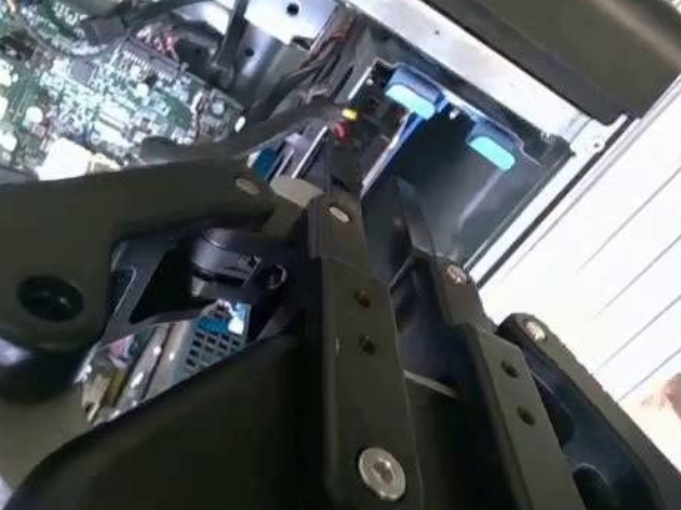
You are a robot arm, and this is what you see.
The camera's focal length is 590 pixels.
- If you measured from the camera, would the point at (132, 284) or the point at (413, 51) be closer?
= point at (132, 284)
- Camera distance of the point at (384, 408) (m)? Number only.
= 0.074
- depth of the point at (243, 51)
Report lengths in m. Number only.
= 0.316
